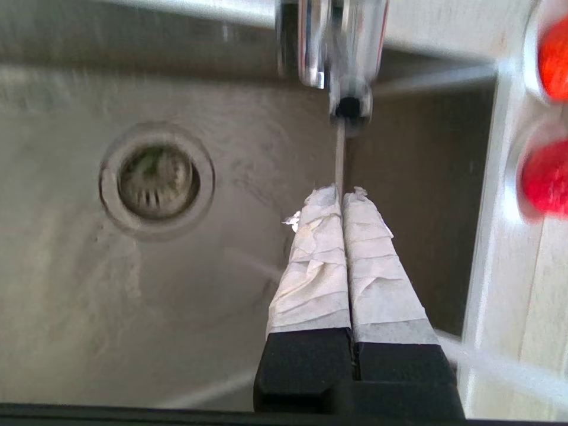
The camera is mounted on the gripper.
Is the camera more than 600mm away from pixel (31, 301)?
nope

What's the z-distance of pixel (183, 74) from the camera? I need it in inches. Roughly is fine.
15

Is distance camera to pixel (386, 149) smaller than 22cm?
nope

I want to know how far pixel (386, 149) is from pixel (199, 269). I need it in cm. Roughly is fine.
26

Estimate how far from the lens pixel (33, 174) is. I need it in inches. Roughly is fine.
14

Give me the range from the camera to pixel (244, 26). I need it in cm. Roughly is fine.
25

